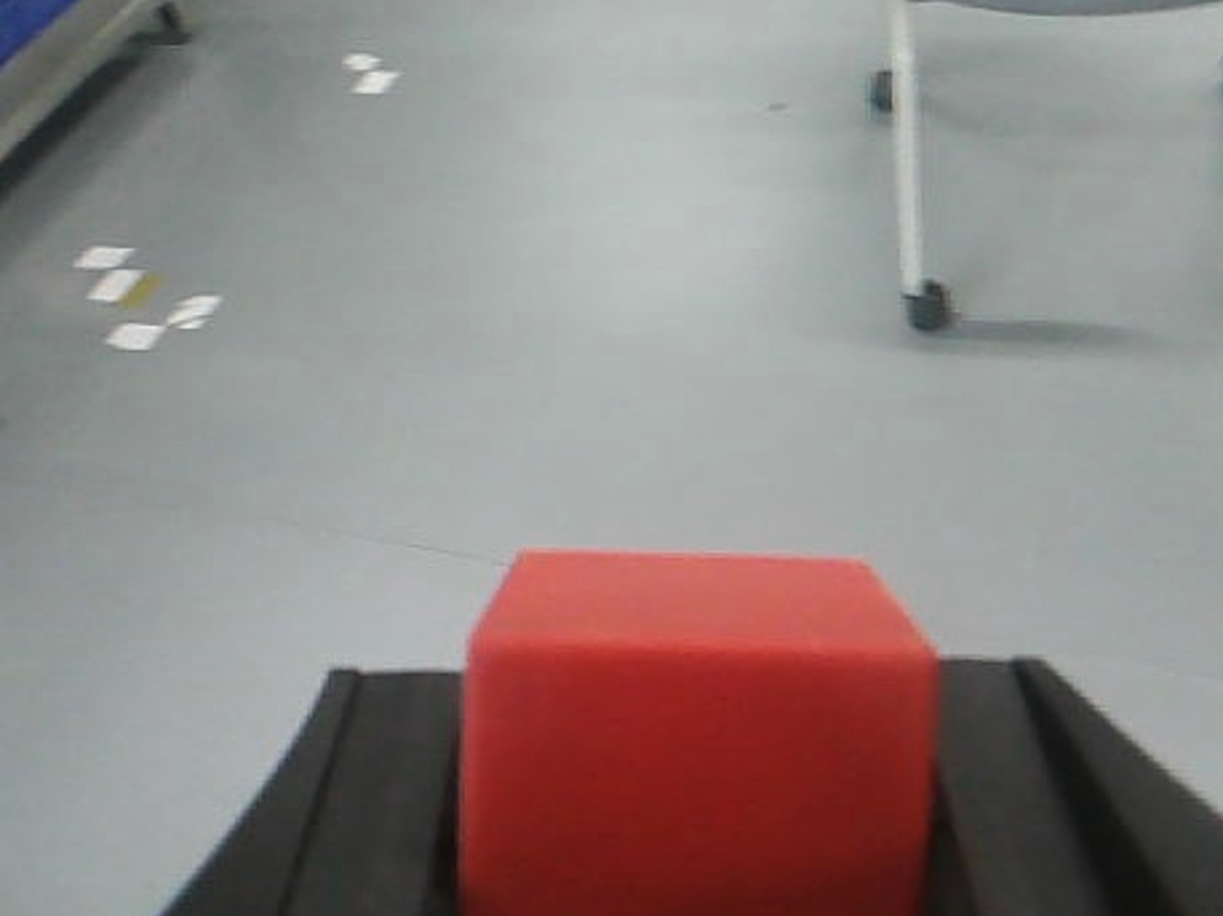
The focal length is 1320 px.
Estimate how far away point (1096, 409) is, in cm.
143.2
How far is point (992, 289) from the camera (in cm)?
158.3
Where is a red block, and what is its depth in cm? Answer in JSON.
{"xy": [698, 733], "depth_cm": 9.2}
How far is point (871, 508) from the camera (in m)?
1.380
